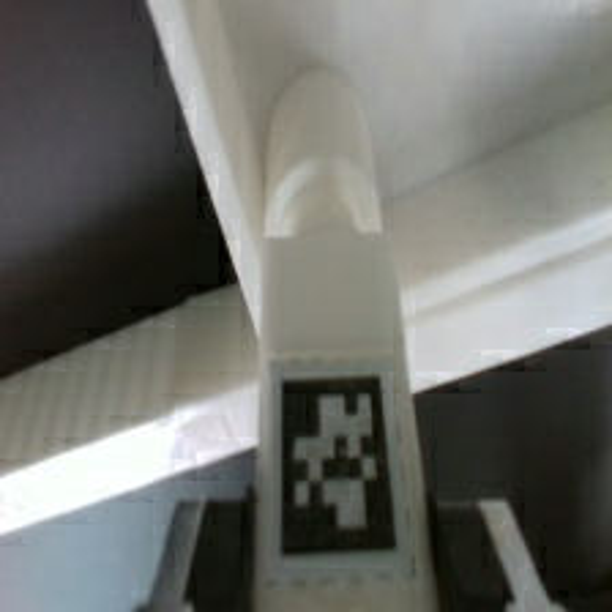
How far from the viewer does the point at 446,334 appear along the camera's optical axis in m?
0.140

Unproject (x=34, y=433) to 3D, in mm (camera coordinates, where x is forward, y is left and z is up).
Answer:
(165, 106, -28)

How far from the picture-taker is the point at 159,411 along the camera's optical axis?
15.3 cm

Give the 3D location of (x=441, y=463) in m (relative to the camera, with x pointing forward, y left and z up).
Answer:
(0.224, -0.068, -0.047)

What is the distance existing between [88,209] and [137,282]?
0.075ft

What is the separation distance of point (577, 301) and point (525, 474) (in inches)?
4.54

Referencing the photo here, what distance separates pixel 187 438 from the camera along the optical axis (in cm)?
15.7

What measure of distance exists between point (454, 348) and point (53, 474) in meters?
0.147

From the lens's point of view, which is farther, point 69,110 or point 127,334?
point 127,334

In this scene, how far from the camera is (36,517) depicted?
0.172 m

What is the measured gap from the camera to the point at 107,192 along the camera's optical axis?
14.4 centimetres

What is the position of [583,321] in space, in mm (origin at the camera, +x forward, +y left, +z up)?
(140, -88, -4)

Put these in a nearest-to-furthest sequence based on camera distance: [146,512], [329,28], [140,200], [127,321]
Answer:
[329,28], [140,200], [127,321], [146,512]

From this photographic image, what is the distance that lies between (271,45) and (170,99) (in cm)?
3.3

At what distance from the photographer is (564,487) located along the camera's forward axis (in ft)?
0.795

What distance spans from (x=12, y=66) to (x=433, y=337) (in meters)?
0.134

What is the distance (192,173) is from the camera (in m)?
0.142

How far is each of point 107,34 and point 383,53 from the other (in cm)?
7.9

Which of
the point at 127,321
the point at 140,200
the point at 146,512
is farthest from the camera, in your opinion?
the point at 146,512

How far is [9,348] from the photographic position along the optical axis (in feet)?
0.565

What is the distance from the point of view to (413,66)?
0.424ft

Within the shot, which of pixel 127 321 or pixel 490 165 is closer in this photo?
pixel 490 165

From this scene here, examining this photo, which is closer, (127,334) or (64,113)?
(64,113)
